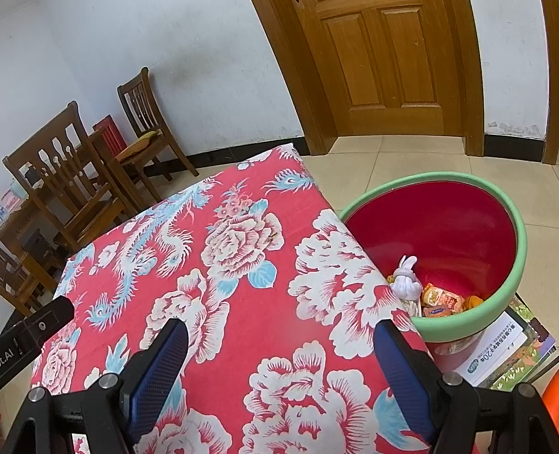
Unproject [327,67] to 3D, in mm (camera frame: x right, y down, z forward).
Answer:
(267, -909, 1397)

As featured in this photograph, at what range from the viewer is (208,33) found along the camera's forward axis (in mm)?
1289

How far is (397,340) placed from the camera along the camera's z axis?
0.293 ft

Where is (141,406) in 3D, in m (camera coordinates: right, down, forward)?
(-0.040, 0.050, 0.061)

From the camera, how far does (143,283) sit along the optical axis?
364 mm

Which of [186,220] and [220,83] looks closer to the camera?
[186,220]

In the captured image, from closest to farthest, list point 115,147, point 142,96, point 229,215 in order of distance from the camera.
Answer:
point 229,215
point 142,96
point 115,147

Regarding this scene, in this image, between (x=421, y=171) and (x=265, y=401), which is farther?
(x=421, y=171)

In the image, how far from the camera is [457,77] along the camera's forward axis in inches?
42.73

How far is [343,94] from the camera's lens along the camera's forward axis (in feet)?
4.863

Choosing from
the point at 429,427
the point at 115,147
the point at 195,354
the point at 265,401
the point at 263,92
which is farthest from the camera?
the point at 115,147

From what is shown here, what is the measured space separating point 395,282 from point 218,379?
32.2 cm

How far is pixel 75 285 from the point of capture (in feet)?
1.456

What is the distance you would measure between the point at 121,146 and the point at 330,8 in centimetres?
196.2

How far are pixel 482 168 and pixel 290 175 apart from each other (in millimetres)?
1148

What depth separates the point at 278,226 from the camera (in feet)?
1.147

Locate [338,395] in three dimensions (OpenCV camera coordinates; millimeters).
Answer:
(43, 123, 178)

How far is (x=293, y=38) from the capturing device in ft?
4.065

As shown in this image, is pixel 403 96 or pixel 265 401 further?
pixel 403 96

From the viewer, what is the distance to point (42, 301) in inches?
62.38

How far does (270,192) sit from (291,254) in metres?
0.142

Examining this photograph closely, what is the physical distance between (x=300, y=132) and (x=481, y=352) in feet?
4.796

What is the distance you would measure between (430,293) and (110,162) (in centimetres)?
152.0
